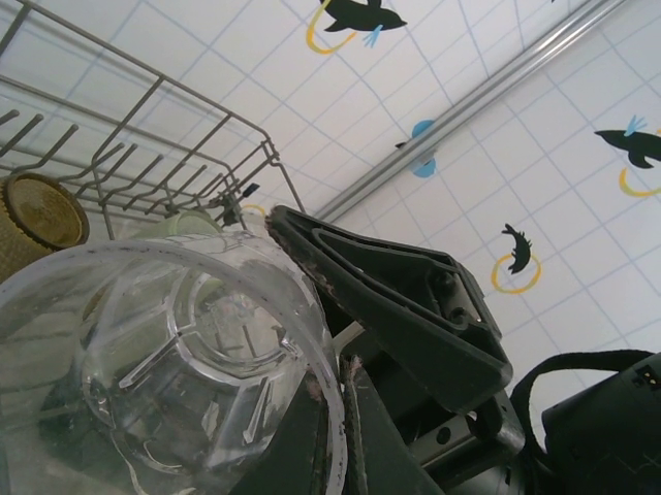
Along the camera's viewing axis, pixel (x=338, y=434) is 8.2 centimetres out.
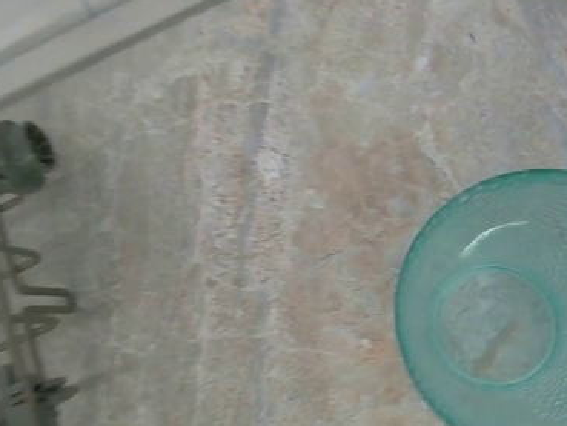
Along the camera's viewing axis, pixel (x=191, y=140) is 29.3 centimetres out.
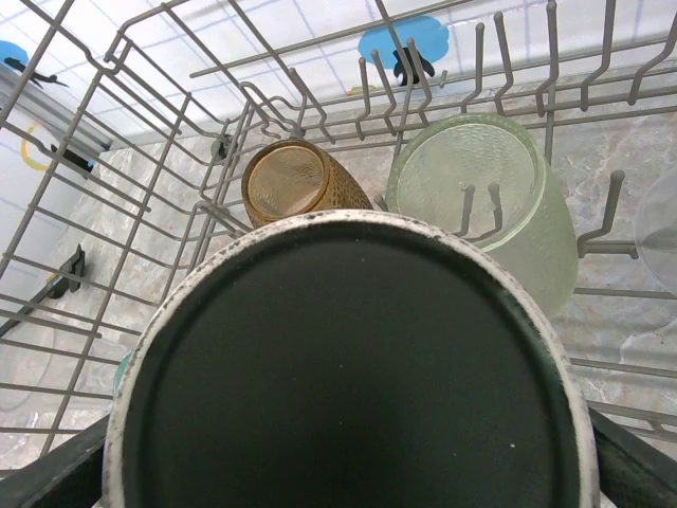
Along the camera's viewing axis, pixel (x=161, y=221) is 50.7 centimetres out.
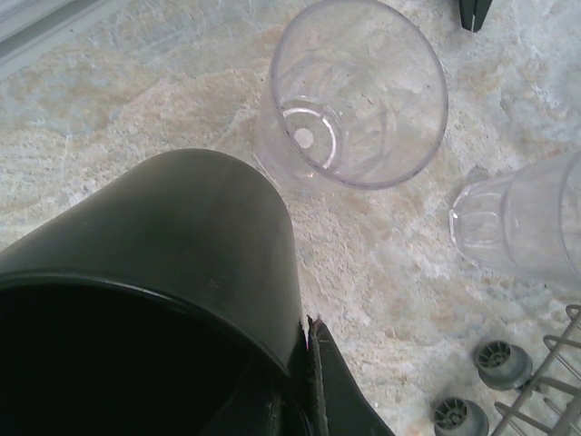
Along the camera's viewing axis, pixel (x=329, y=193) is 24.0 centimetres out.
